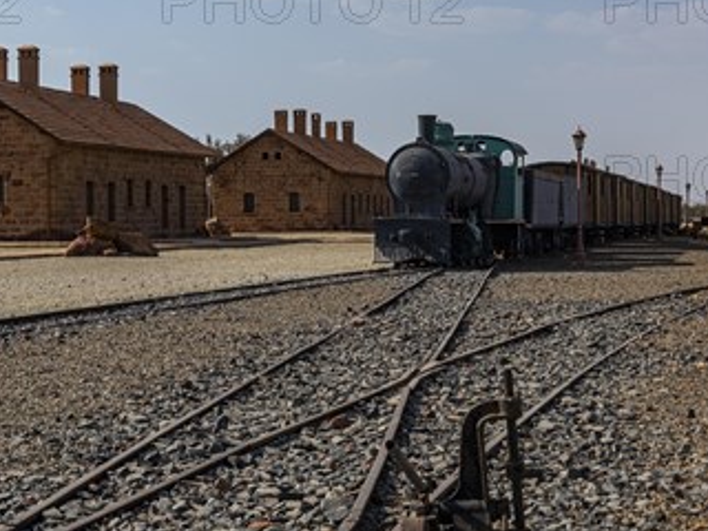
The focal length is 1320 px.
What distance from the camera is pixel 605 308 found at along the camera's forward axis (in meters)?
17.1

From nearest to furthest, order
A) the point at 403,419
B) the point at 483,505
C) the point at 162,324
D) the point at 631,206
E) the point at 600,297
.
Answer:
the point at 483,505, the point at 403,419, the point at 162,324, the point at 600,297, the point at 631,206

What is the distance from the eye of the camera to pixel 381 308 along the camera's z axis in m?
17.2

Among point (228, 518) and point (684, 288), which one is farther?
point (684, 288)

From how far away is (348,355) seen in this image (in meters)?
12.4

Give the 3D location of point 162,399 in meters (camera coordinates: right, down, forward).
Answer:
(-1.42, 0.99, 9.86)

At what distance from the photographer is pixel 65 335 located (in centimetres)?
1427

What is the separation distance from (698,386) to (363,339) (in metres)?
4.22

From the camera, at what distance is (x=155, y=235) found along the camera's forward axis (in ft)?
163

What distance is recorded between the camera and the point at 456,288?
68.5 feet

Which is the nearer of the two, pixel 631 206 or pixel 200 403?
pixel 200 403

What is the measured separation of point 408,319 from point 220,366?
461 centimetres

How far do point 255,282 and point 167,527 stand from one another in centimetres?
1732

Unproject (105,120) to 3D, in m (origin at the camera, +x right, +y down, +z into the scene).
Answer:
(-9.21, -5.37, 48.98)

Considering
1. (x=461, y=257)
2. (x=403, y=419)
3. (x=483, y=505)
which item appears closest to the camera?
(x=483, y=505)

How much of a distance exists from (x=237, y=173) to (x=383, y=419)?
55342 mm

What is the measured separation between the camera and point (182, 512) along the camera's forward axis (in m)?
6.34

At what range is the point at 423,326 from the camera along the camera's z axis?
15.1 metres

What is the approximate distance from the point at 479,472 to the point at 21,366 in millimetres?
6949

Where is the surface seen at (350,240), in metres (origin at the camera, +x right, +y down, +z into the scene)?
(-0.13, -0.98, 50.72)

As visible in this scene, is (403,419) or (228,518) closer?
(228,518)

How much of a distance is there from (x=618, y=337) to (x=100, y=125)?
36138 millimetres

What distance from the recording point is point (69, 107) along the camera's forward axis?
158 ft
